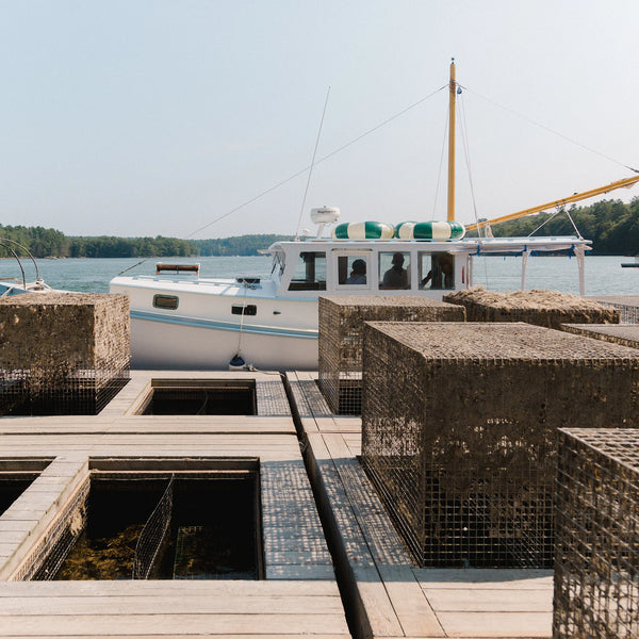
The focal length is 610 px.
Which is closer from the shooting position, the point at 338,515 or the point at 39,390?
the point at 338,515

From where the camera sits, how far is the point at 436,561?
2953 mm

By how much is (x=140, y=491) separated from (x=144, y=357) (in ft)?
18.3

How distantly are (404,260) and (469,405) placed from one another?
7.53m

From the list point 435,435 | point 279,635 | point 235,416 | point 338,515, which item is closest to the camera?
point 279,635

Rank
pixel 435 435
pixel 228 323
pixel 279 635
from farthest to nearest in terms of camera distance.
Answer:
1. pixel 228 323
2. pixel 435 435
3. pixel 279 635

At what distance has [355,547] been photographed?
311cm

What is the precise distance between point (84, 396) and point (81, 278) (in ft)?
172

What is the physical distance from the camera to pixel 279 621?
2.53 meters

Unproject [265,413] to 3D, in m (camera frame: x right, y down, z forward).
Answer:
(-0.55, 0.97, 6.27)

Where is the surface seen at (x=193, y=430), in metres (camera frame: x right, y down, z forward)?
(-1.15, 1.02, 5.56)

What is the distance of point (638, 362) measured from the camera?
3025 mm

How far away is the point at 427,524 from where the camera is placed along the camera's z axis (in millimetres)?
2938

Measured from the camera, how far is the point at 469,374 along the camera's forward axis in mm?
2920

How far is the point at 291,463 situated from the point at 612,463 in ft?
10.4

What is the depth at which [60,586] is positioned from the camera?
9.11ft

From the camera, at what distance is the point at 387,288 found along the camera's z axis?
10.2 meters

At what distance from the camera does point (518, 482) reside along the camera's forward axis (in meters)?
2.99

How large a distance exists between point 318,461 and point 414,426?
1.58 m

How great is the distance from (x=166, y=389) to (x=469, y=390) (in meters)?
5.64

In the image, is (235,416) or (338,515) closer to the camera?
(338,515)

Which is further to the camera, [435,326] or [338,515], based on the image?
[435,326]

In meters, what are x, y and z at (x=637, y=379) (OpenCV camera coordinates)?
(1.58, 0.30, 3.03)
